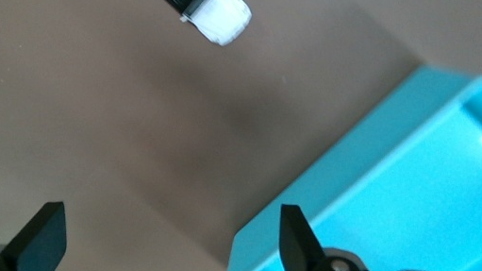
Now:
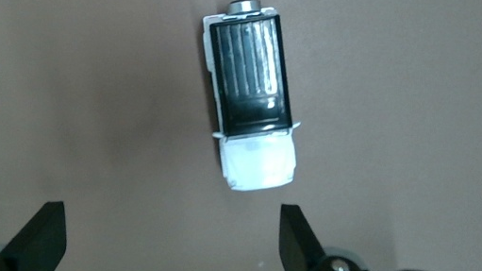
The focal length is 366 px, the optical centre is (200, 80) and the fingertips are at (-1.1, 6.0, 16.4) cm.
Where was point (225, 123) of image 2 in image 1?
[183, 9]
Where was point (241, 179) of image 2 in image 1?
[220, 35]
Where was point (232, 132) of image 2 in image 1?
[190, 11]
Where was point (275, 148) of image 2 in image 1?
[223, 2]
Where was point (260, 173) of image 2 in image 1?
[228, 22]
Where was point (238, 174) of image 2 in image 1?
[216, 33]
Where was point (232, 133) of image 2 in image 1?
[191, 11]
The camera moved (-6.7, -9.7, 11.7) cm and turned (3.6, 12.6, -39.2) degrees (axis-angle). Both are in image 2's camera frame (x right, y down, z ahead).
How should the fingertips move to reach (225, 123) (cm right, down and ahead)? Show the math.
Match in image 1: (183, 9)
Lens distortion: small
With the camera's turn undone = (183, 9) rotated by (-3.6, -12.6, 39.2) degrees = (150, 8)
Parallax in y = 8 - 123 = -115 px
Pixels from centre = 8 - 80 = -72 px
Depth = (focal length * move down - pixels from centre * move ahead) / parallax = (366 * (-9.7) - (-72) * 11.7) / (-115) = (-3550.2 - (-842.4)) / (-115) = -2707.8 / (-115) = 23.5 cm
Right of the camera = (x - centre x) * depth / focal length = (225 - 200) * 23.5 / 366 = 1.6 cm
Down from the camera = (y - centre y) * depth / focal length = (123 - 80) * 23.5 / 366 = 2.8 cm
From the fingertips = (right, down, depth) - fingertips = (1.6, 2.8, 23.5) - (-1.1, 6.0, 16.4) = (2.7, -3.2, 7.1) cm
Would the fingertips close on that exact spot? no
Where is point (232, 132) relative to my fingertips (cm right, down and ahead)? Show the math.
Match in image 1: (190, 11)
Lens distortion: small
With the camera's turn undone = (190, 11) rotated by (-3.6, -12.6, 39.2) degrees = (154, 15)
Parallax in y = 15 - 132 = -117 px
Pixels from centre = 15 - 80 = -65 px
Depth = (focal length * move down - pixels from centre * move ahead) / parallax = (366 * (-9.7) - (-65) * 11.7) / (-117) = (-3550.2 - (-760.5)) / (-117) = -2789.7 / (-117) = 23.8 cm
Right of the camera = (x - centre x) * depth / focal length = (232 - 200) * 23.8 / 366 = 2.1 cm
Down from the camera = (y - centre y) * depth / focal length = (132 - 80) * 23.8 / 366 = 3.4 cm
From the fingertips = (right, down, depth) - fingertips = (2.1, 3.4, 23.8) - (-1.1, 6.0, 16.4) = (3.2, -2.6, 7.4) cm
Would the fingertips close on that exact spot? no
